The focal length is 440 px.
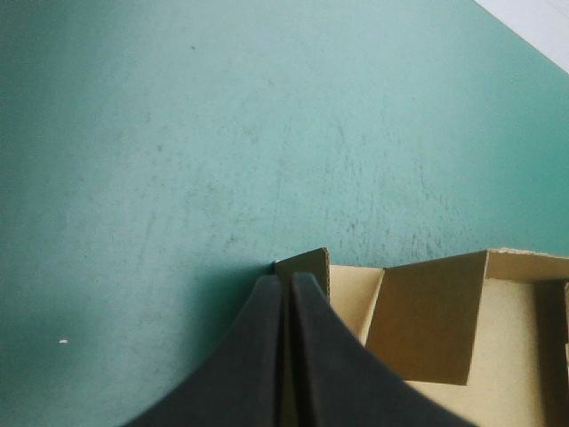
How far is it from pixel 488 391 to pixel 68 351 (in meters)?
0.35

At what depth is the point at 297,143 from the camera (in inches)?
14.01

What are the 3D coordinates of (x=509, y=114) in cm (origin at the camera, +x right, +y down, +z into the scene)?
(27.5, -9.3, 53.4)

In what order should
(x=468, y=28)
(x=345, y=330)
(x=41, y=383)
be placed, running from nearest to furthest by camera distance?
(x=345, y=330)
(x=41, y=383)
(x=468, y=28)

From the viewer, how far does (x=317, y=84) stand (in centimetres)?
38.2

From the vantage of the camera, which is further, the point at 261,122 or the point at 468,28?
the point at 468,28

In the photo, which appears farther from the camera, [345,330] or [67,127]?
[67,127]

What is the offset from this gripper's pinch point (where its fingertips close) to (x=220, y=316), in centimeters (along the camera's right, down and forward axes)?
(-4.1, 5.1, 17.0)

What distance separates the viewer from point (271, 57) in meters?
0.36

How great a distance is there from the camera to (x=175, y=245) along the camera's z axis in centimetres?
28.4

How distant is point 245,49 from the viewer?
350mm

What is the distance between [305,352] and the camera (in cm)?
8.0

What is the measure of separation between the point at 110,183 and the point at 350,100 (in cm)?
22.5

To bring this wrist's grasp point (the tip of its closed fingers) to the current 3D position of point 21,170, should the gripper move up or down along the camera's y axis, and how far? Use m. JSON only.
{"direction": "up", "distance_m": 0.043}

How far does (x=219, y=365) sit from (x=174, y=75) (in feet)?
0.89

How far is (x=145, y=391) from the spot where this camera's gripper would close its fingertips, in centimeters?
17.9

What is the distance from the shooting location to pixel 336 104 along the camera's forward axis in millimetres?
388

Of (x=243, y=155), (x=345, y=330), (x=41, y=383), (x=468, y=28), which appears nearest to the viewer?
(x=345, y=330)

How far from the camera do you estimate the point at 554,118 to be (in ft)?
1.93

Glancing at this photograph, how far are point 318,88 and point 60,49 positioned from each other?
0.656ft

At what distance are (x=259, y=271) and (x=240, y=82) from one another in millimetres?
145

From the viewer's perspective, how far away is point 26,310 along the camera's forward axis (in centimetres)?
23.5

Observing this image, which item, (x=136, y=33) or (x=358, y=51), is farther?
(x=358, y=51)

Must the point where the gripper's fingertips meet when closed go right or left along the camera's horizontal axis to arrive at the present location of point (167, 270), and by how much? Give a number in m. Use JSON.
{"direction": "left", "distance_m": 0.073}

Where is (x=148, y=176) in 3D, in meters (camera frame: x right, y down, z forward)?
(-0.086, -0.010, 0.286)

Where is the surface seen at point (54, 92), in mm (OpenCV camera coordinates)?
(-137, -60, 268)

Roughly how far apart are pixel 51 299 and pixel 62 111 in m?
0.11
